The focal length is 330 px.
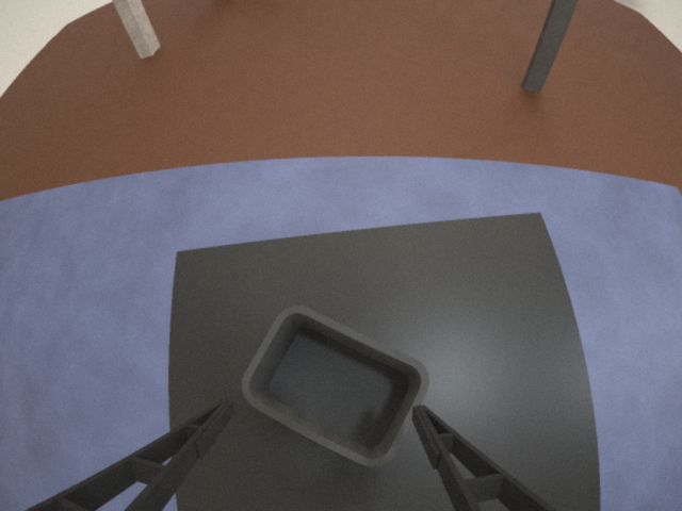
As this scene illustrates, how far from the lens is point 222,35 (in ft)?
5.64

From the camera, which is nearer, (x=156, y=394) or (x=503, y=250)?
(x=156, y=394)

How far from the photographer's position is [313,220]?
26.0 centimetres

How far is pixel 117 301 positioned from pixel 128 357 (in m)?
0.05

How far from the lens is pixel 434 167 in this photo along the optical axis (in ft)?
0.91

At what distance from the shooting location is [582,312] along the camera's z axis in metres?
0.21

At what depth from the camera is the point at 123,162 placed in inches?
50.02

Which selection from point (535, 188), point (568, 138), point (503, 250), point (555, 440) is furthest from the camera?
point (568, 138)

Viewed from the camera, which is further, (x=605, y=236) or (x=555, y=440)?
(x=605, y=236)

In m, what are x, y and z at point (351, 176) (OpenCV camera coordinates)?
(0.009, -0.069, 0.277)

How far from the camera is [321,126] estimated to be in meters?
1.26

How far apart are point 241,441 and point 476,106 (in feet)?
4.96

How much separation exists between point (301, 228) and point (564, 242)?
0.747 ft

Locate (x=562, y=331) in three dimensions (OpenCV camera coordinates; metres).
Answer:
(0.170, 0.059, 0.208)

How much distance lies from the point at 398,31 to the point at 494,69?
0.61 meters

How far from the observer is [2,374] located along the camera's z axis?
0.21 meters

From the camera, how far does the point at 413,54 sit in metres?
1.48
